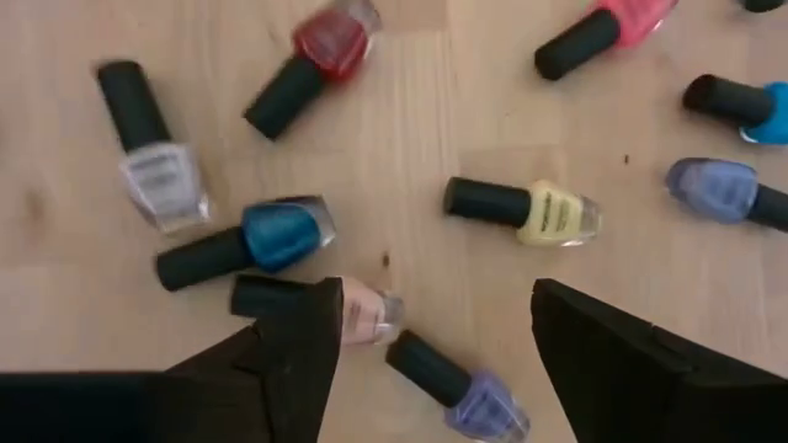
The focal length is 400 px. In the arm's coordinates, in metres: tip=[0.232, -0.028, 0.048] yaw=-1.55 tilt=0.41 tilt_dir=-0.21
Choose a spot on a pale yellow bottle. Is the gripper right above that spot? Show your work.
Pale yellow bottle: pixel (554, 215)
Going straight down, the gripper lands at: (410, 275)
Gap right in the image ≈ 0.056 m
Gap up in the image ≈ 0.024 m
Image right, in the arm's axes = (cos(yaw), sin(yaw)) = (cos(-1.55), sin(-1.55)) = (0.021, -1.000)
Image up, in the arm's axes = (-sin(yaw), cos(yaw)) = (1.000, 0.021)
Move = gap right * image right + gap up * image up = 0.056 * (0.021, -1.000) + 0.024 * (1.000, 0.021) = (0.025, -0.055) m
Target = tip + move = (0.232, -0.028) + (0.025, -0.055) = (0.257, -0.083) m
Distance to move = sqrt(0.025^2 + (-0.055)^2) = 0.060 m
Lined up (within 0.02 m)? 0.060 >= 0.02, so no
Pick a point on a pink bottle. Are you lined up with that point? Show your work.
Pink bottle: pixel (622, 20)
Going straight down, the gripper lands at: (410, 275)
Gap right in the image ≈ 0.082 m
Gap up in the image ≈ 0.101 m
Image right, in the arm's axes = (cos(yaw), sin(yaw)) = (cos(-1.55), sin(-1.55)) = (0.021, -1.000)
Image up, in the arm's axes = (-sin(yaw), cos(yaw)) = (1.000, 0.021)
Move = gap right * image right + gap up * image up = 0.082 * (0.021, -1.000) + 0.101 * (1.000, 0.021) = (0.103, -0.080) m
Target = tip + move = (0.232, -0.028) + (0.103, -0.080) = (0.335, -0.108) m
Distance to move = sqrt(0.103^2 + (-0.080)^2) = 0.130 m
Lined up (within 0.02 m)? 0.130 >= 0.02, so no
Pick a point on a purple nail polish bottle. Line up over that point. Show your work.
Purple nail polish bottle: pixel (715, 185)
Going straight down, the gripper lands at: (410, 275)
Gap right in the image ≈ 0.126 m
Gap up in the image ≈ 0.036 m
Image right, in the arm's axes = (cos(yaw), sin(yaw)) = (cos(-1.55), sin(-1.55)) = (0.021, -1.000)
Image up, in the arm's axes = (-sin(yaw), cos(yaw)) = (1.000, 0.021)
Move = gap right * image right + gap up * image up = 0.126 * (0.021, -1.000) + 0.036 * (1.000, 0.021) = (0.039, -0.125) m
Target = tip + move = (0.232, -0.028) + (0.039, -0.125) = (0.271, -0.153) m
Distance to move = sqrt(0.039^2 + (-0.125)^2) = 0.131 m
Lined up already (within 0.02 m)? 0.131 >= 0.02, so no
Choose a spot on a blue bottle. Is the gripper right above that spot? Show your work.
Blue bottle: pixel (286, 229)
Going straight down, the gripper lands at: (410, 275)
Gap right in the image ≈ -0.046 m
Gap up in the image ≈ 0.018 m
Image right, in the arm's axes = (cos(yaw), sin(yaw)) = (cos(-1.55), sin(-1.55)) = (0.021, -1.000)
Image up, in the arm's axes = (-sin(yaw), cos(yaw)) = (1.000, 0.021)
Move = gap right * image right + gap up * image up = -0.046 * (0.021, -1.000) + 0.018 * (1.000, 0.021) = (0.017, 0.046) m
Target = tip + move = (0.232, -0.028) + (0.017, 0.046) = (0.249, 0.018) m
Distance to move = sqrt(0.017^2 + 0.046^2) = 0.049 m
Lined up (within 0.02 m)? 0.049 >= 0.02, so no
